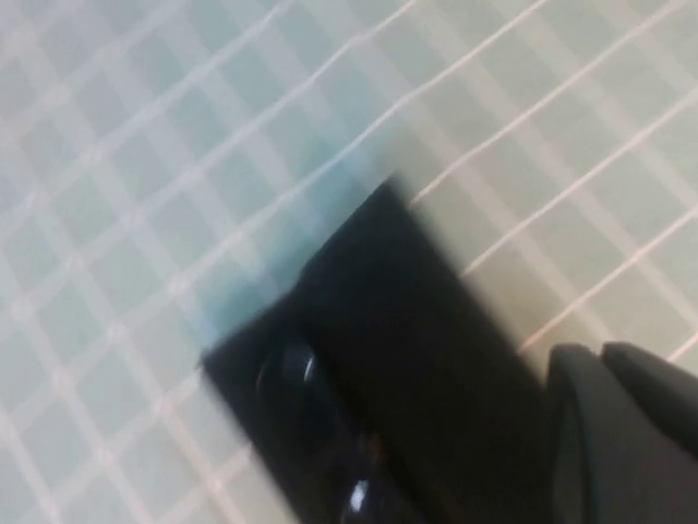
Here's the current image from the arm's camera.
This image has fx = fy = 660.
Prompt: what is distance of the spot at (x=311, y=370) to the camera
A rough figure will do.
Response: about 338 mm

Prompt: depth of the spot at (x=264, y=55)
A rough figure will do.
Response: about 394 mm

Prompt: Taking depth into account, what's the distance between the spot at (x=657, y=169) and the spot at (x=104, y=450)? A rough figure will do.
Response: about 320 mm

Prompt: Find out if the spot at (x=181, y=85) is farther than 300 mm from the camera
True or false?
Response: true

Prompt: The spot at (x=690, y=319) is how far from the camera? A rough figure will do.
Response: about 330 mm

